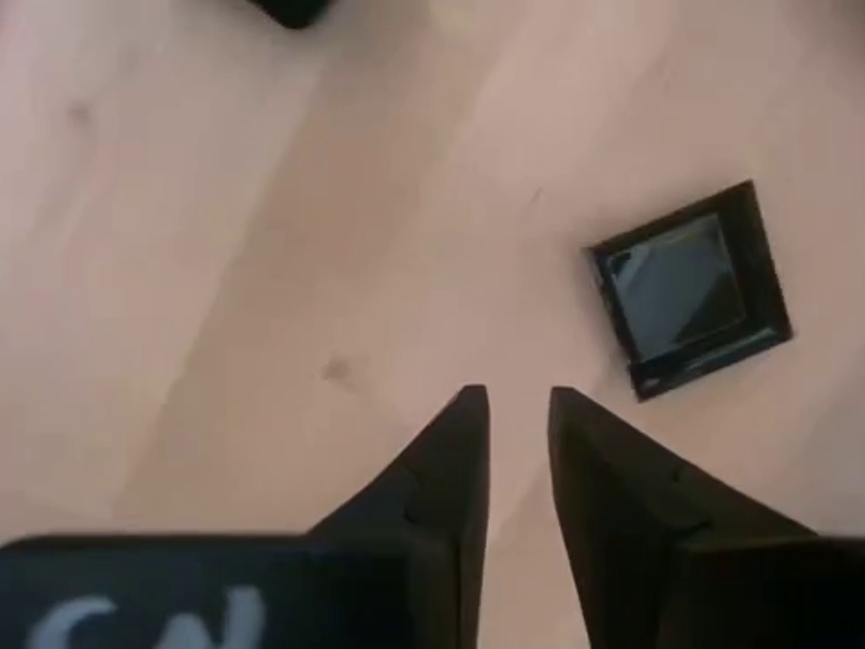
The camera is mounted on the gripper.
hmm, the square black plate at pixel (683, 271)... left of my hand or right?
right
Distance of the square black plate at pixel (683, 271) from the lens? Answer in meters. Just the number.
0.215
